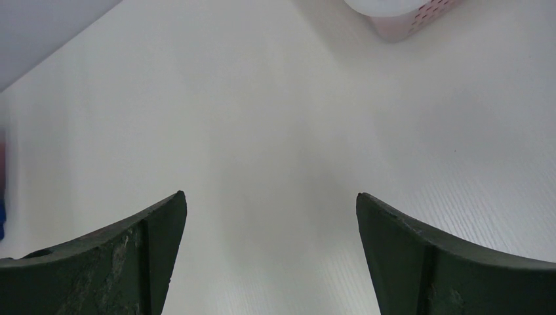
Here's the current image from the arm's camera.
(1) I'm checking: pixel (376, 116) further than 15 centimeters from the camera? Reply YES or NO.
Solution: YES
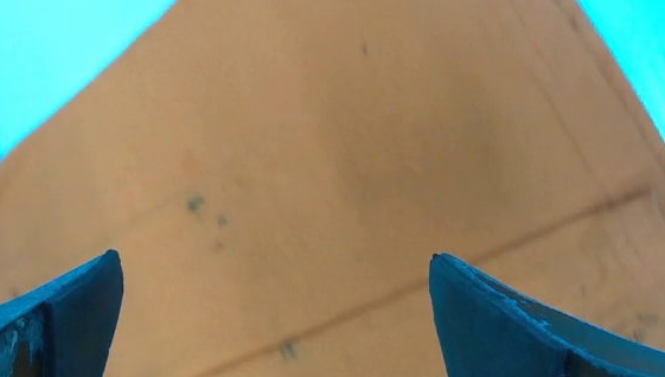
(2) I'm checking: pixel (519, 20) further than 10 centimeters from the camera? Reply YES or NO.
Solution: YES
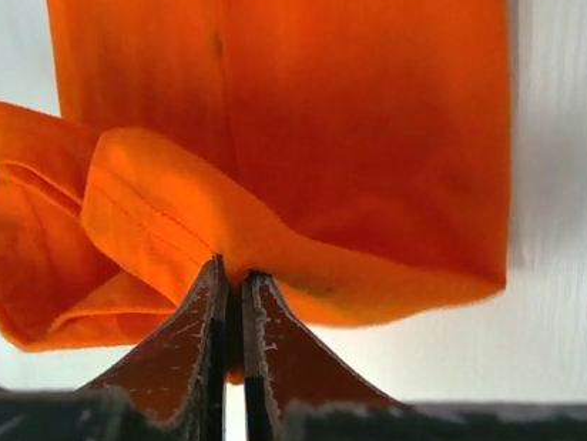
(3) I'm checking: pixel (289, 316) further than 6 centimeters from the camera? Reply YES or NO.
Solution: YES
